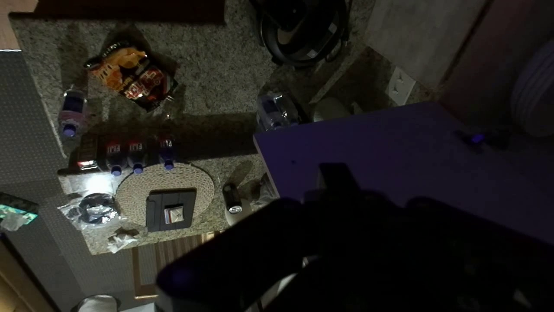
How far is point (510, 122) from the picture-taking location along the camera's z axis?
0.627m

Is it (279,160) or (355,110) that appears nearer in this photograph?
(279,160)

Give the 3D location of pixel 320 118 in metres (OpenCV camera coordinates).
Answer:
(0.173, -0.160, 1.320)

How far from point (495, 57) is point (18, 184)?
8.623 ft

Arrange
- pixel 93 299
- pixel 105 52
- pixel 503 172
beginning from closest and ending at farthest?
pixel 503 172
pixel 105 52
pixel 93 299

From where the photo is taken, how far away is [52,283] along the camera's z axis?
2.914 metres

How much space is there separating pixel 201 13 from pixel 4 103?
1438 mm

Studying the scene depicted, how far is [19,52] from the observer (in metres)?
1.580

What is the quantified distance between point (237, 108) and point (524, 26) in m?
0.902

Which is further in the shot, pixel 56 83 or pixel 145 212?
pixel 145 212

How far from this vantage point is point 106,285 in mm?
3210

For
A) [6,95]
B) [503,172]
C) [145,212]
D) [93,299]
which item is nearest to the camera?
[503,172]

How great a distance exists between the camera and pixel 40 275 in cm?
279.1

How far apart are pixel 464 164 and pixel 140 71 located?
901 millimetres

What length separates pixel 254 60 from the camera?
1.110m

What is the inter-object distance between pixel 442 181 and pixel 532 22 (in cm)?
29.7

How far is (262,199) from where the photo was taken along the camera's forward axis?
1415 millimetres

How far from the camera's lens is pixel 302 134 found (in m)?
0.568

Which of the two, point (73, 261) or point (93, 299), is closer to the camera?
point (73, 261)

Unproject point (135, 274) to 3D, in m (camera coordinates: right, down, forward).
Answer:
(-0.741, 0.606, 1.638)

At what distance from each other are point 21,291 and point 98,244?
1.877 meters

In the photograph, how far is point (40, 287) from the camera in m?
2.881

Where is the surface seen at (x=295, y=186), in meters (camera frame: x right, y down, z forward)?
(0.026, 0.045, 0.487)
